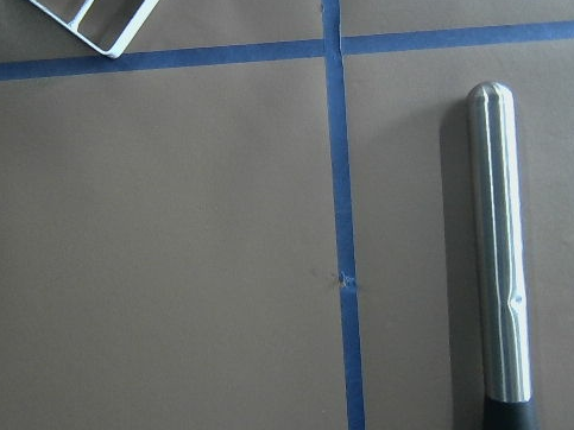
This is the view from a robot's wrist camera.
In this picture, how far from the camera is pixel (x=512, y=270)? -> About 302 millimeters from the camera.
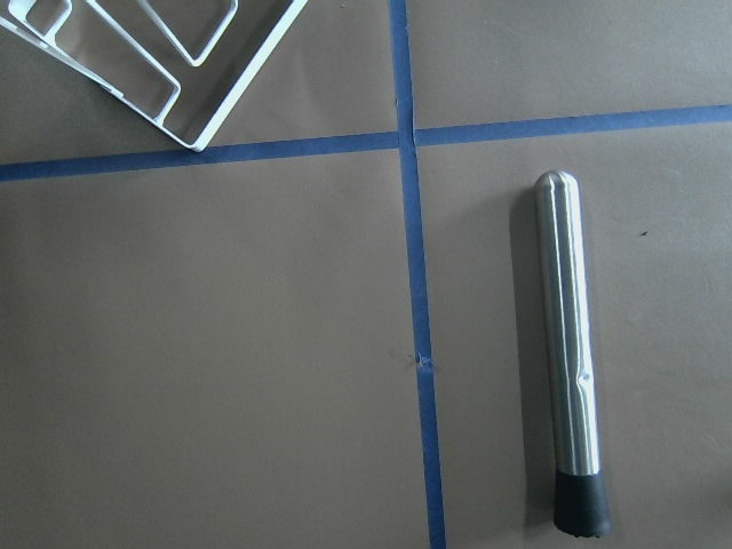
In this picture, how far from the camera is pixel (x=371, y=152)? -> About 314 millimeters from the camera.
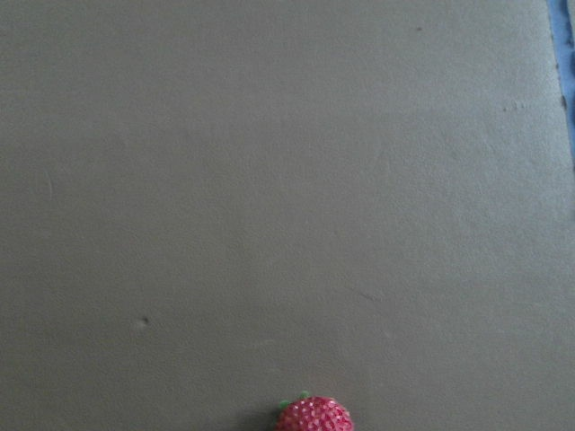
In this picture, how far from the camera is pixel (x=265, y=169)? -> About 177 millimeters from the camera.
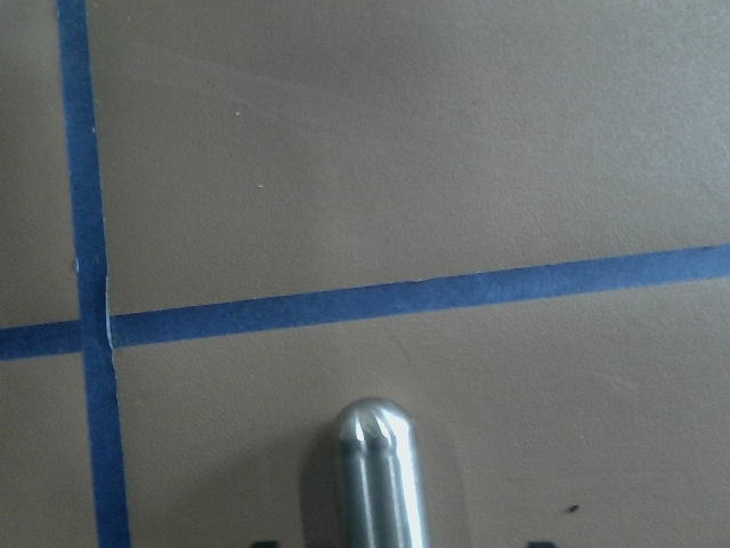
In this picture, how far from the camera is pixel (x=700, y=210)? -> About 161 millimeters from the camera.
